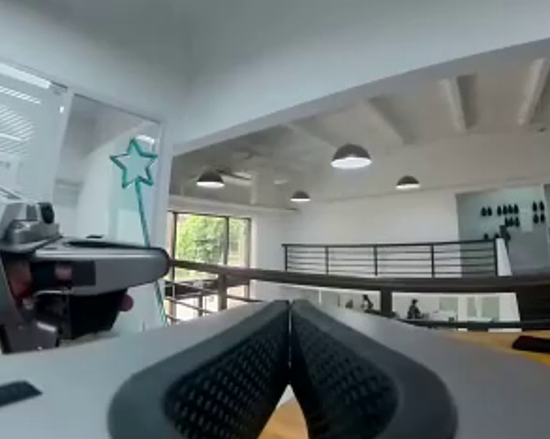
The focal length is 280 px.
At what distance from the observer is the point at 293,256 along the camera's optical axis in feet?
27.396

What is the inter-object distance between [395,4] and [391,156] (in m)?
5.843

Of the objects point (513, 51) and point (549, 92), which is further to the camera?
point (549, 92)

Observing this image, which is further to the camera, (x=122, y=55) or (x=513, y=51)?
(x=122, y=55)

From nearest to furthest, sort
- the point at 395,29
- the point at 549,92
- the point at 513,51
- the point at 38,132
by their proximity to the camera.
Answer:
1. the point at 513,51
2. the point at 395,29
3. the point at 38,132
4. the point at 549,92

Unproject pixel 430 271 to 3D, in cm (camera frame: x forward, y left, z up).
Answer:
(625.0, -366.8, -132.9)

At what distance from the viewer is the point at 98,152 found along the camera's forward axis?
2.283 meters

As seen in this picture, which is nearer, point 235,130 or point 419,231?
point 235,130

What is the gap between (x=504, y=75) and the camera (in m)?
3.374

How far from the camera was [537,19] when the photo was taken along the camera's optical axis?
846 millimetres

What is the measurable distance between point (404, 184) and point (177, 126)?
4.719 metres

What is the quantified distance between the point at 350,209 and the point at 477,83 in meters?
4.440

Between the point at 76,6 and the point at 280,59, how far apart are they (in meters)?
2.004

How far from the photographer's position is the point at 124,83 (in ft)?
7.397

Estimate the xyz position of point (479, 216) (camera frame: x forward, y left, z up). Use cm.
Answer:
(650.6, -540.1, -9.7)

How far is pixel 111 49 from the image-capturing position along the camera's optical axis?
2131 millimetres

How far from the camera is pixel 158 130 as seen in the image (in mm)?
2548

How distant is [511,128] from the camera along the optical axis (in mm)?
5074

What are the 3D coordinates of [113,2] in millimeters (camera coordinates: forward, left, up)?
(2077, 1640, 2033)

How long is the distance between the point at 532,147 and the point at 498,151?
2.642 feet

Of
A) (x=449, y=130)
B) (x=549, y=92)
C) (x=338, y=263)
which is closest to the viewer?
(x=549, y=92)

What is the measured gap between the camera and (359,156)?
318.3 cm

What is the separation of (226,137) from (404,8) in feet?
5.748
